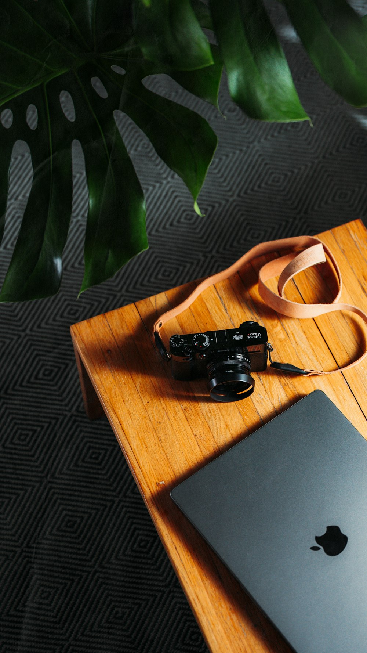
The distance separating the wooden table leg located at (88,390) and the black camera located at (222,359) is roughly 13.3 inches.
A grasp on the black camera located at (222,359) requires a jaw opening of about 4.7 inches.
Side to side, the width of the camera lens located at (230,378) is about 2.4 inches.
